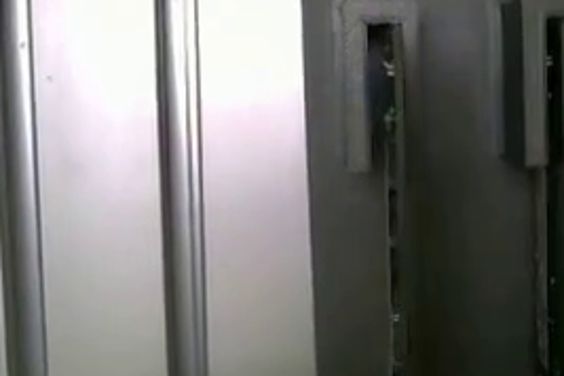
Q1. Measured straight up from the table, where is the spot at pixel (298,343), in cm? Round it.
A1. 0cm

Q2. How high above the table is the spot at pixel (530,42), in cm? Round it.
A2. 2cm

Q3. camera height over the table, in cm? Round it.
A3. 20cm

